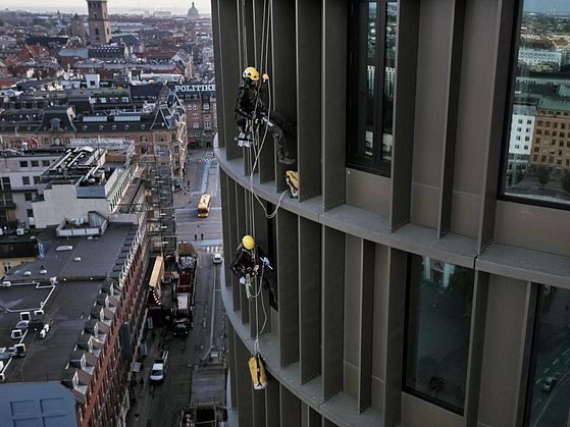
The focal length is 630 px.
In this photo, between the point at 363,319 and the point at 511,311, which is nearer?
the point at 511,311

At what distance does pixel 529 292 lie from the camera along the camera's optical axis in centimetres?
1029

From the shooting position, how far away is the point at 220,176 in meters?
20.5

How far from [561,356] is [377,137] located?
5194 mm

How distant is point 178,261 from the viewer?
7715 cm

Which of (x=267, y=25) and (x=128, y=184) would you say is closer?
(x=267, y=25)

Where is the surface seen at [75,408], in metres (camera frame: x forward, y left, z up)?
(34.88, 11.34, -10.58)

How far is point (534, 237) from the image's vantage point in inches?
414

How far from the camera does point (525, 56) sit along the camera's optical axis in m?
9.78

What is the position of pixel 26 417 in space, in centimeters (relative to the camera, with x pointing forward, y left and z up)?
(3481, 1397, -1102)

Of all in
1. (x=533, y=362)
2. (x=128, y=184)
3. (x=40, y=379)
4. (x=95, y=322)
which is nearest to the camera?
(x=533, y=362)

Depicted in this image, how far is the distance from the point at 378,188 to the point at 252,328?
6885 millimetres

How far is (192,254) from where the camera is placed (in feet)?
262

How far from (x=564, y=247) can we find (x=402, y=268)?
3.07 metres

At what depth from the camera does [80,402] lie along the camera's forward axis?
34906 millimetres

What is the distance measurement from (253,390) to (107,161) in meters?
63.8

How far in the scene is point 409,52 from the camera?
11015 mm

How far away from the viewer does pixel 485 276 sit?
10.8 meters

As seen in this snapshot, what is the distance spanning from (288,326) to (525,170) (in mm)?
7375

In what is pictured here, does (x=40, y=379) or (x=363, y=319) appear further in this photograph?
(x=40, y=379)

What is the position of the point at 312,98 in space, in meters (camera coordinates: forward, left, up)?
(13.48, -0.59, 2.46)

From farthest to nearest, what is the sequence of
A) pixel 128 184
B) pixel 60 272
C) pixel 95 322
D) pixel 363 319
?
pixel 128 184 > pixel 60 272 > pixel 95 322 > pixel 363 319

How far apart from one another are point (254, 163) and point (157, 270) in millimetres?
55853
